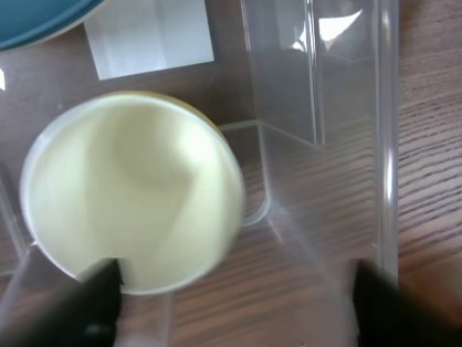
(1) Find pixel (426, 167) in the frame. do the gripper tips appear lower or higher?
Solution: lower
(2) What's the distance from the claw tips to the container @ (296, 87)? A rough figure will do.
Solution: ~17 centimetres
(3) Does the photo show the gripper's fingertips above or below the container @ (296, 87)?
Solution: below
